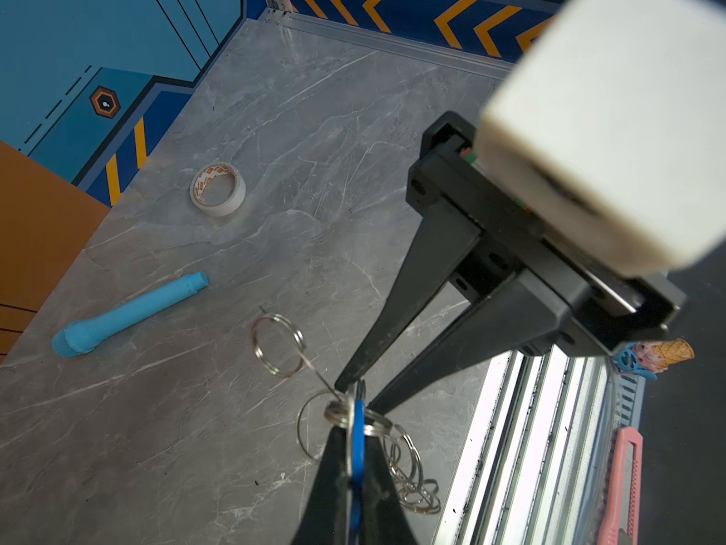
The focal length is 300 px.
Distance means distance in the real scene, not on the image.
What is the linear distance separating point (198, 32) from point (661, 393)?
0.949m

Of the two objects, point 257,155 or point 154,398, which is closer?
point 154,398

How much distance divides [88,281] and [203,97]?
40.3 centimetres

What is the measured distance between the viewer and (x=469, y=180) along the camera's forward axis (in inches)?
4.35

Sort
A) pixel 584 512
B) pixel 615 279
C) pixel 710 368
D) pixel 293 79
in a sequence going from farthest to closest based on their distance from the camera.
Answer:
pixel 293 79 → pixel 710 368 → pixel 584 512 → pixel 615 279

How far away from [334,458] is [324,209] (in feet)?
1.546

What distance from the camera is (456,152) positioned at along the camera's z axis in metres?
0.114

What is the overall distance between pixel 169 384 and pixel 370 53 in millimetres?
677

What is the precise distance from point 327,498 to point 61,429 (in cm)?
61.4

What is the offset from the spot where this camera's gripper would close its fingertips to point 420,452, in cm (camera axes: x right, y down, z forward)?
(7.8, 17.0, 31.0)

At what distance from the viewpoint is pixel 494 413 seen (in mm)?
424

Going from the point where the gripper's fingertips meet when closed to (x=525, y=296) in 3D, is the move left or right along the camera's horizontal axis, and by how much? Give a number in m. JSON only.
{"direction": "right", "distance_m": 0.056}

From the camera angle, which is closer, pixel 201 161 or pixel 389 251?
pixel 389 251

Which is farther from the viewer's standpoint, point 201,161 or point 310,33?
point 310,33

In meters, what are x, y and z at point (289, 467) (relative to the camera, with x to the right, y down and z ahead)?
(-0.099, 0.243, 0.409)

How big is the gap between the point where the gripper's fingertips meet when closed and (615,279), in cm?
10.0

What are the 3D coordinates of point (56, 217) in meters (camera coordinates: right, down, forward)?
(-0.509, -0.085, 0.489)

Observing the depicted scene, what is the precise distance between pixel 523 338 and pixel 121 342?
1.932 feet

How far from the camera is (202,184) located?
54.9 centimetres

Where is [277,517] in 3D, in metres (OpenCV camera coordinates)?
(-0.110, 0.295, 0.393)

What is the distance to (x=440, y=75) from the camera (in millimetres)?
590

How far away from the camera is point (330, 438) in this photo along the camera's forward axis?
8.6cm

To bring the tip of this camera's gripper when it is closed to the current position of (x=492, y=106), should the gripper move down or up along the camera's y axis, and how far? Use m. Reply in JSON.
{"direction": "up", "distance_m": 0.075}

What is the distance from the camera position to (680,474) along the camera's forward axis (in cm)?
37.3

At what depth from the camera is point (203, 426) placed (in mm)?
433

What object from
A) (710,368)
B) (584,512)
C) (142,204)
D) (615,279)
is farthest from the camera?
(142,204)

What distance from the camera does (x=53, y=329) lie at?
49.8 cm
